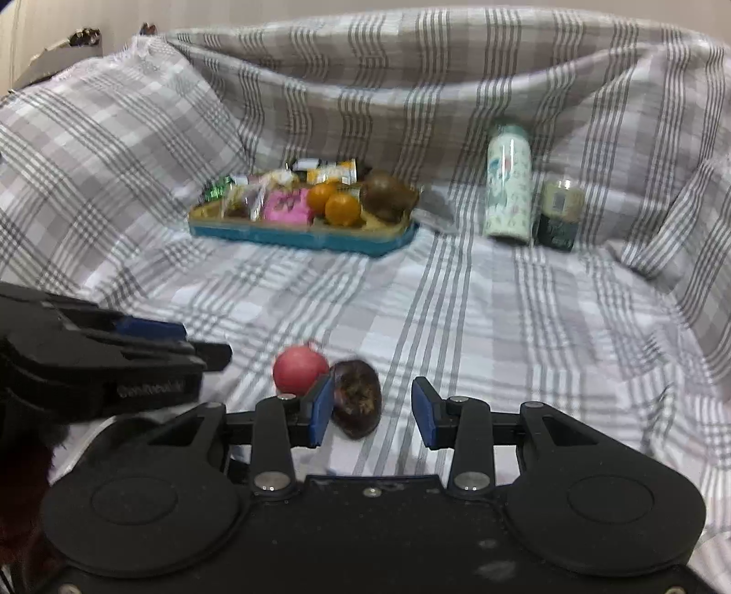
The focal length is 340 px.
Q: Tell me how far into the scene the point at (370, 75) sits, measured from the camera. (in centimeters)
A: about 46 centimeters
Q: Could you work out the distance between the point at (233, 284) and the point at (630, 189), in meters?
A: about 0.51 meters
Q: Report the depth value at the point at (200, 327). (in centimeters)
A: about 27 centimeters
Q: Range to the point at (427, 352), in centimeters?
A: about 25 centimeters
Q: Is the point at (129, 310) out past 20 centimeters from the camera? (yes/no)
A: yes
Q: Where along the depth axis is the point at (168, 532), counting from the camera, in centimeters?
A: about 4 centimeters
